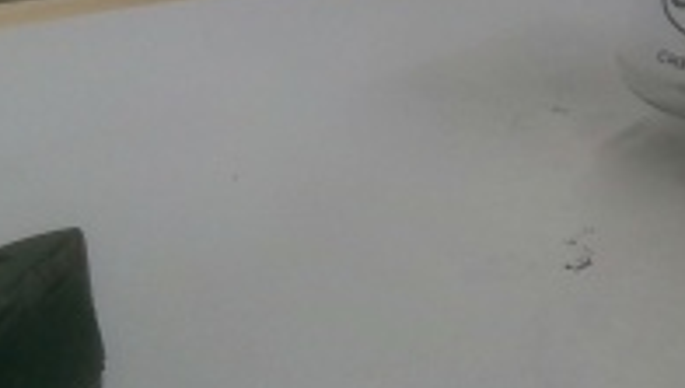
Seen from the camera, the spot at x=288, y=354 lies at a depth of 21 cm.
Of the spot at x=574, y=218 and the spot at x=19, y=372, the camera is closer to the spot at x=19, y=372.
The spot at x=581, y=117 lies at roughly 37 cm from the camera.
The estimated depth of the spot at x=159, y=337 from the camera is 22 cm.
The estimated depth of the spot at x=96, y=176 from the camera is 29 cm.
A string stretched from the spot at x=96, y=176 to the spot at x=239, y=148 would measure 6 cm.
